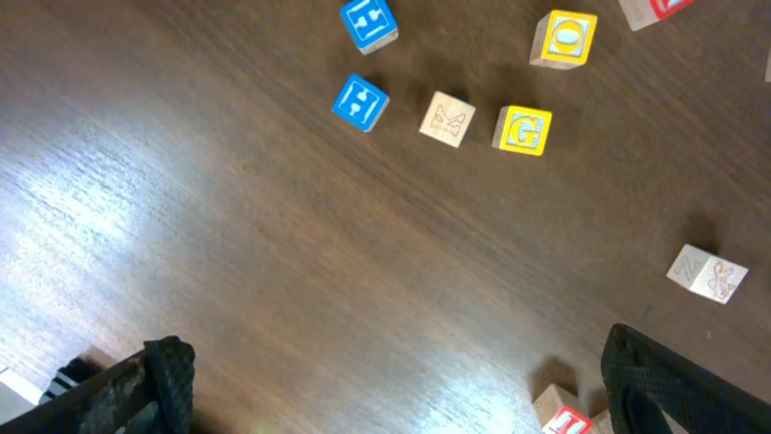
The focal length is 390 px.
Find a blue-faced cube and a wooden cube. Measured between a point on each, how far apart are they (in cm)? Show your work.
Blue-faced cube: at (363, 100), depth ≈ 27.9 cm
Wooden cube: at (451, 113), depth ≈ 27.5 cm
Gap across the image ≈ 6.3 cm
Depth gap = 27.9 − 27.5 = 0.4 cm
Total distance = √(gap across the image² + depth gap²) = √(6.3² + 0.4²) = 6.3 cm
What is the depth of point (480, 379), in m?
0.354
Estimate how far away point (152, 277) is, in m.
0.357
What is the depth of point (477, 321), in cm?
34.2
